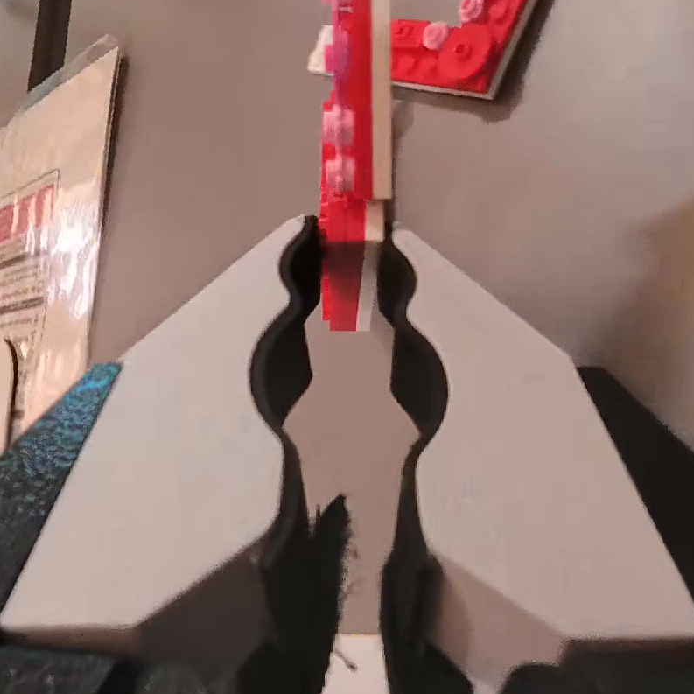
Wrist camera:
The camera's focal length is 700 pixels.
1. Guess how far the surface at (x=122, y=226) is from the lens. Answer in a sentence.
The image puts the surface at (x=122, y=226) at a depth of 12.2 inches.
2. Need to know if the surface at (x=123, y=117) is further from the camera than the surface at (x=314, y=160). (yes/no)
yes
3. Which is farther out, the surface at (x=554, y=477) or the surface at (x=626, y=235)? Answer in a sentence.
Looking at the surface at (x=554, y=477) and the surface at (x=626, y=235), the one further back is the surface at (x=626, y=235).
